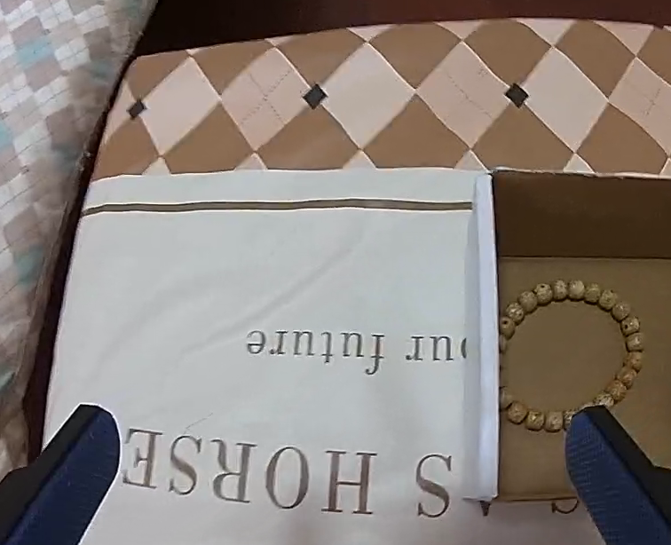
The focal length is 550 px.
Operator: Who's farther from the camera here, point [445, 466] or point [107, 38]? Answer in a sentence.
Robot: Point [107, 38] is deeper.
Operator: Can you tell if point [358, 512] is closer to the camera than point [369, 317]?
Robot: yes
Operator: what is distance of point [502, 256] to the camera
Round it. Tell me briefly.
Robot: Around 26 centimetres.
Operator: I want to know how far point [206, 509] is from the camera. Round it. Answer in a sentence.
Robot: It's 23 centimetres away.
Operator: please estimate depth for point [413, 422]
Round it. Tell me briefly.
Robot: Approximately 23 centimetres.
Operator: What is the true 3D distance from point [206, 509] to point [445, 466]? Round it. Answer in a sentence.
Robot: My estimate is 11 centimetres.
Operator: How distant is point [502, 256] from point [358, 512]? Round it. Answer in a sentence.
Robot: I'd say 14 centimetres.
